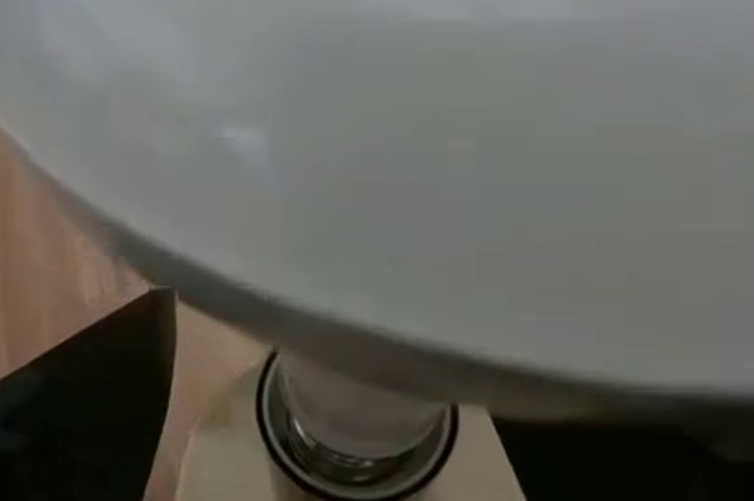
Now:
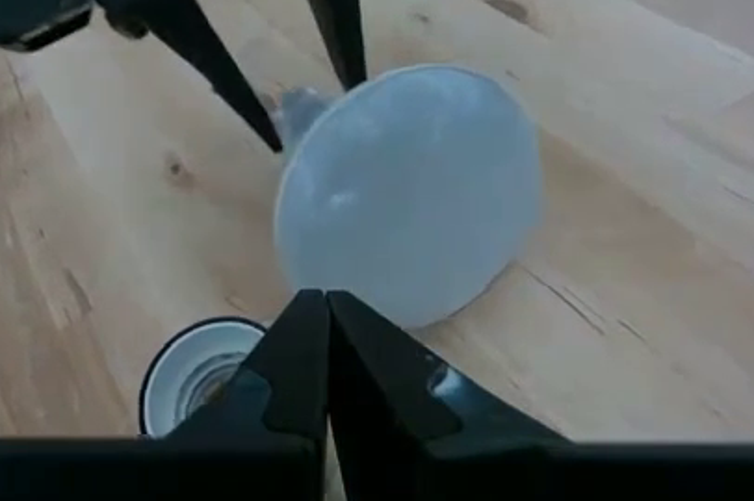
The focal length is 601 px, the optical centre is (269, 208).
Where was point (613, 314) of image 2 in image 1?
hidden
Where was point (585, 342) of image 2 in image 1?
hidden
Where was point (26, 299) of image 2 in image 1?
[56, 260]
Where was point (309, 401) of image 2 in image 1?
on the gripper
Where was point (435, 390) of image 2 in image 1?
on the gripper
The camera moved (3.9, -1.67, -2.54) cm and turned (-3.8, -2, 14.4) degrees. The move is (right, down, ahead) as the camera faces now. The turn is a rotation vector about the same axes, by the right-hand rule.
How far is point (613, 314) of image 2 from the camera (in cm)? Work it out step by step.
Same point in image 1: hidden, so can't triangulate
Depth ≈ 20.8 cm
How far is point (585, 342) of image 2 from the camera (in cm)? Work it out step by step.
Same point in image 1: hidden, so can't triangulate
Depth ≈ 20.5 cm
